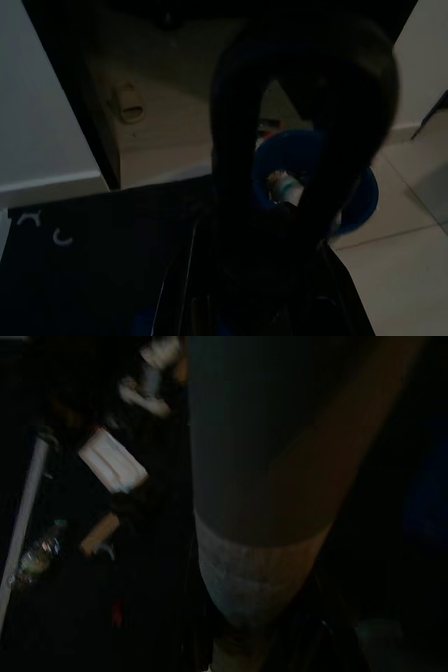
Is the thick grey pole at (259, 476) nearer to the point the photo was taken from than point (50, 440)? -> Yes
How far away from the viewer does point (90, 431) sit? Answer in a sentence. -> It's 72.9 centimetres away.
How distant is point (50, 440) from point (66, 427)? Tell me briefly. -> roughly 5.8 centimetres
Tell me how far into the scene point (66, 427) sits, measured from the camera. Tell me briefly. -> Somewhere near 71.7 centimetres.
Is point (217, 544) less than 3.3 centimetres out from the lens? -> No
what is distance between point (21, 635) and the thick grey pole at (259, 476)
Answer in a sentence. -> The distance is about 86.1 centimetres.
